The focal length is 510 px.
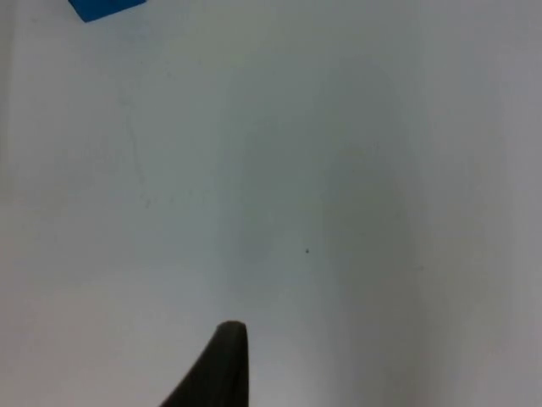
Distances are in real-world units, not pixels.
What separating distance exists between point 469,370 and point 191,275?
182mm

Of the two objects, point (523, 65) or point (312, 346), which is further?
point (523, 65)

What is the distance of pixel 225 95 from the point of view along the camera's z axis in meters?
0.365

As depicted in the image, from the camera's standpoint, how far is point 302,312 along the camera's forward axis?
33.0 cm

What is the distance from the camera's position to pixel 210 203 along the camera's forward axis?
0.350 meters

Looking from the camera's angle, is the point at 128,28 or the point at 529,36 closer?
the point at 529,36

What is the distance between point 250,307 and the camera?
0.334 m

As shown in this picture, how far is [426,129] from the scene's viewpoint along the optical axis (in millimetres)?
348

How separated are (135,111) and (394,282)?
213 mm

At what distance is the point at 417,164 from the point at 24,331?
0.282m

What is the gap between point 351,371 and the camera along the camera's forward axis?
320 mm

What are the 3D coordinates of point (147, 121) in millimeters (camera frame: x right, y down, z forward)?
(-86, -68, 366)

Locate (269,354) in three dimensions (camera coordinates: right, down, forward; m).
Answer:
(0.000, 0.086, 0.326)

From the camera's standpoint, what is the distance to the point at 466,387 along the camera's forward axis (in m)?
0.313

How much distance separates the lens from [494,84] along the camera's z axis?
35.0 centimetres

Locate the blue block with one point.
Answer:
(106,8)

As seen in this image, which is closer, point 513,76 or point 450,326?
point 450,326

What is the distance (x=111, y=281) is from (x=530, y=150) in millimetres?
288
